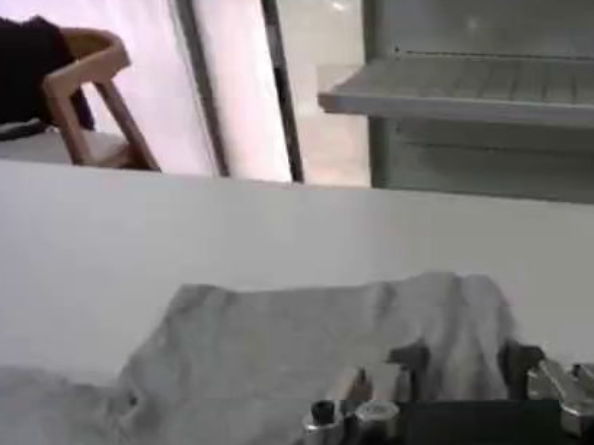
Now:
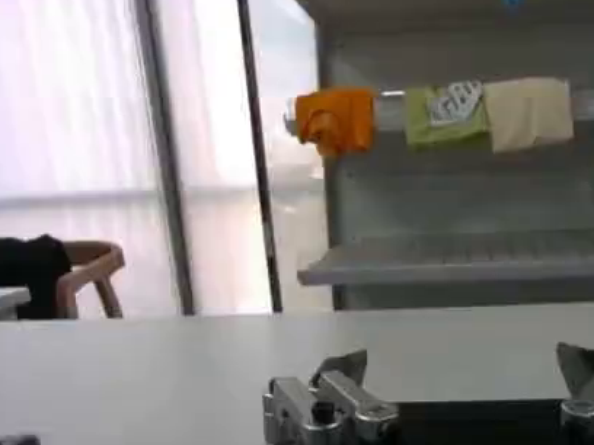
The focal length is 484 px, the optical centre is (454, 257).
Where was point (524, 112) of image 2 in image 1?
out of view
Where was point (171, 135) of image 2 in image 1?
out of view
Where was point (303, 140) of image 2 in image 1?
out of view
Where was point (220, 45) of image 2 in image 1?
out of view
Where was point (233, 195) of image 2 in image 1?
out of view
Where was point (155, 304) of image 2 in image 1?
[176, 114]
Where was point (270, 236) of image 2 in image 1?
[277, 42]
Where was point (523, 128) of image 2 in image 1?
out of view
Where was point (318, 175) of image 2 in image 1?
out of view
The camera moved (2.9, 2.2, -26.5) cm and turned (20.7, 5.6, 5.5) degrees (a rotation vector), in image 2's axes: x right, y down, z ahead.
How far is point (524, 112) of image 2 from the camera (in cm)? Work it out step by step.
Match in image 1: out of view, so can't triangulate
Depth by eye ~ 109.5 cm
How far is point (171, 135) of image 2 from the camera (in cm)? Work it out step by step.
Match in image 1: out of view, so can't triangulate
Depth by eye ~ 178.6 cm
